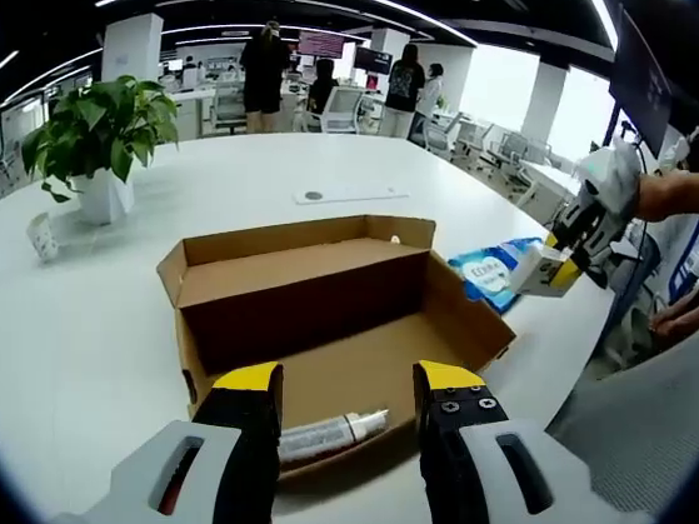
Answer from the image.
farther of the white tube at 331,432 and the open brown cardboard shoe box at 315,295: The open brown cardboard shoe box
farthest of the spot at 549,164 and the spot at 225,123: The spot at 549,164
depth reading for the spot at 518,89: 3.55m
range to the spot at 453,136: 3.57m
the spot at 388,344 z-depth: 0.31m
